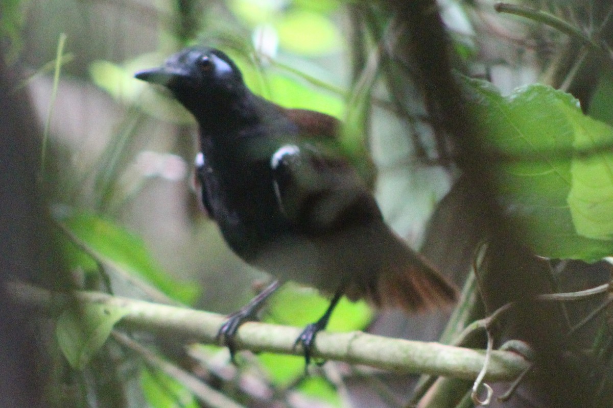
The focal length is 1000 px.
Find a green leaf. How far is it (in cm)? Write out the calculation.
Location: (126, 254)
Edge pixels: (67, 217), (195, 299)
Apparent size = sqrt((195 - 67)**2 + (299 - 217)**2) = 152 px
True size ~ 6.0 cm
Depth = focal length * true size / apparent size = 1000 * 6.0 / 152 = 39.5 cm
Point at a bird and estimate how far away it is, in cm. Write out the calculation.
Location: (291, 198)
Edge pixels: (169, 58), (407, 310)
Apparent size = sqrt((407 - 169)**2 + (310 - 58)**2) = 347 px
True size ~ 12.5 cm
Depth = focal length * true size / apparent size = 1000 * 12.5 / 347 = 36.0 cm
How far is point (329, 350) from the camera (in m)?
0.31
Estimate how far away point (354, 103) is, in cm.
36.4
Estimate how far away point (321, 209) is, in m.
0.35
